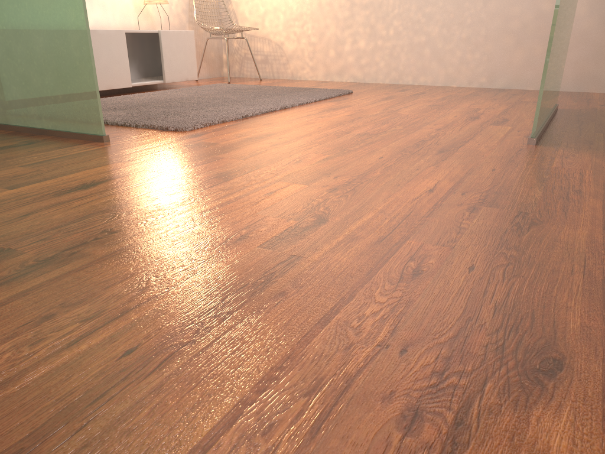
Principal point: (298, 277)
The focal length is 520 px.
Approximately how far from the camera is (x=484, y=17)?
4276 mm

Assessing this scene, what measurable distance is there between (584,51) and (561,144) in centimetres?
250

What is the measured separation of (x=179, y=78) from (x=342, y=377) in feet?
13.9

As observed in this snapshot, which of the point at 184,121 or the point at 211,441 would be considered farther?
the point at 184,121

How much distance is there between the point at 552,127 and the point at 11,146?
2466mm

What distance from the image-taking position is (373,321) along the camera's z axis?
831 mm

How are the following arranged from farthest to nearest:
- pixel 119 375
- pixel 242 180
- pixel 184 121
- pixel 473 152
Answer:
pixel 184 121
pixel 473 152
pixel 242 180
pixel 119 375

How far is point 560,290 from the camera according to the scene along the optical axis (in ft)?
3.06

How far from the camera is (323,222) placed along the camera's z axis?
127cm

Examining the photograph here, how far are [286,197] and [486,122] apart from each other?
170 centimetres

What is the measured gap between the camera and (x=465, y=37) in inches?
173

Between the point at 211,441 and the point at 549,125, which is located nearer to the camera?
the point at 211,441

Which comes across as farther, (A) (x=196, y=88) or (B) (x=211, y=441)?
(A) (x=196, y=88)

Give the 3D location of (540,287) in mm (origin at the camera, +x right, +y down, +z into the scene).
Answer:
(436, 18, 942)

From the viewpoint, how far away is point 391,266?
1.03m

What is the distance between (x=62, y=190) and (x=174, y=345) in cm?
98

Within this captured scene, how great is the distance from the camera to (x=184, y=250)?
43.3 inches

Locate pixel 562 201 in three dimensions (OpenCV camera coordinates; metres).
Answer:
(0.72, -0.21, 1.43)

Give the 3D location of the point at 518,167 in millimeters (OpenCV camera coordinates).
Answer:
(755, -378, 1792)

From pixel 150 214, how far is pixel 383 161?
913mm

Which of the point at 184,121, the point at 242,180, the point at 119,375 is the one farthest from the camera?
the point at 184,121

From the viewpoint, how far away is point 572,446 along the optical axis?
1.90ft

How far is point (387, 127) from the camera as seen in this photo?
101 inches
